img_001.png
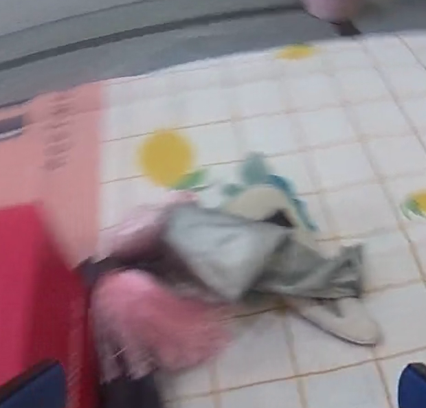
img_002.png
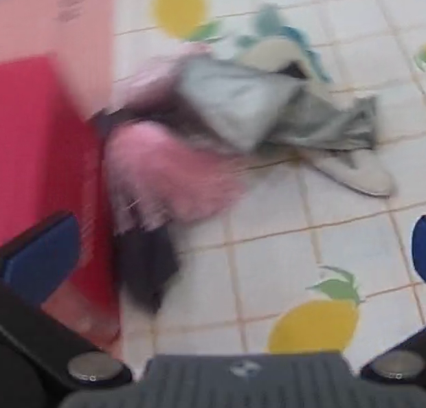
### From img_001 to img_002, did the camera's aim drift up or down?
Down

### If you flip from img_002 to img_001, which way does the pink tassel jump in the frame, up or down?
Down

